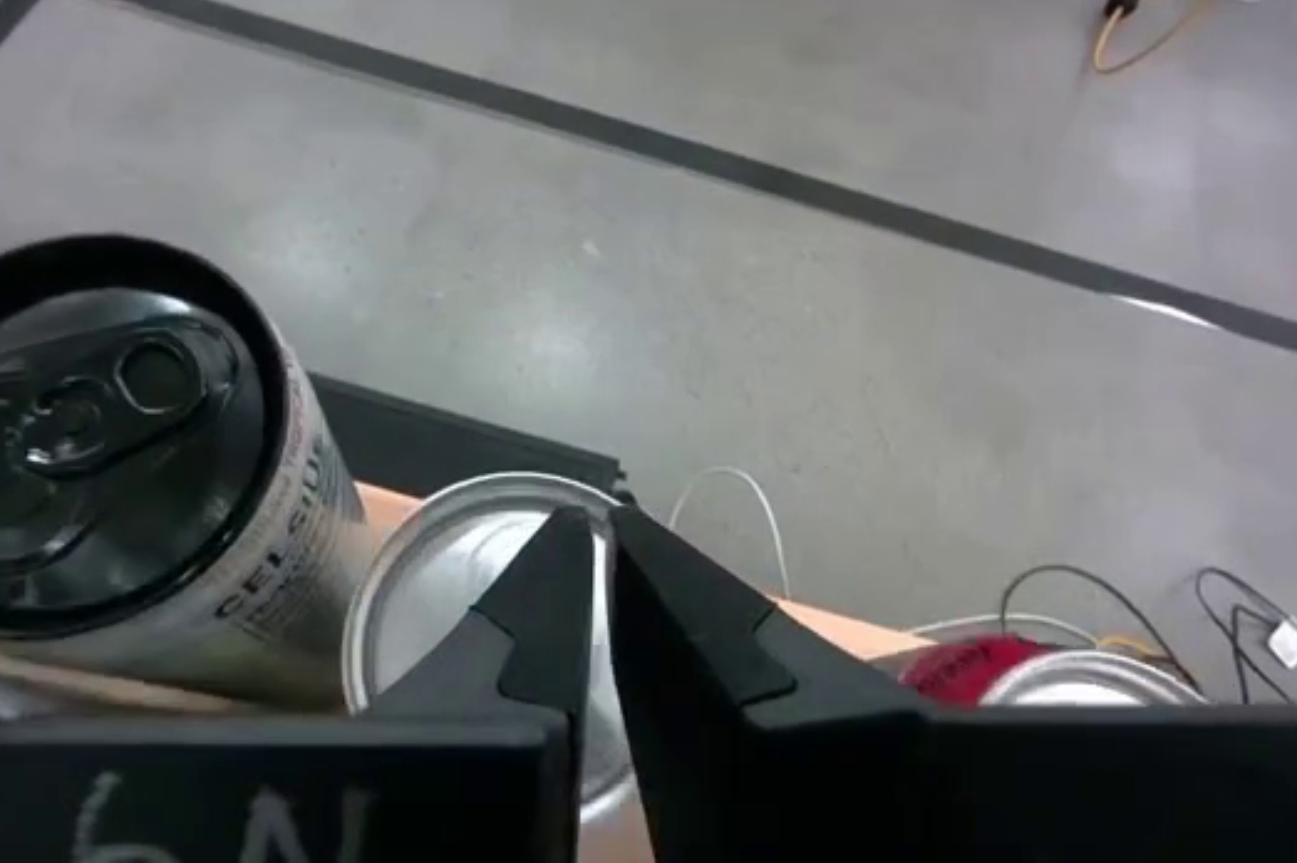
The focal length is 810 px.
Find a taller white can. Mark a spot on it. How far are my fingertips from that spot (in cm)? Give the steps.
Where the fingertips would meet: pixel (614, 546), depth: about 10.9 cm
Taller white can: pixel (95, 477), depth: about 10.0 cm
Ahead = object depth - fingertip depth = 10.0 - 10.9 = -0.9 cm
Right of the fingertips: about -6.5 cm
Down from the fingertips: about -1.0 cm
Total distance = sqrt(ahead^2 + right^2 + down^2) = sqrt((-0.9)^2 + (-6.5)^2 + (-1.0)^2) = 6.6 cm
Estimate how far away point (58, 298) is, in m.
0.108
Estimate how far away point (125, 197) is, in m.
1.422
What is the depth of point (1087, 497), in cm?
135.5
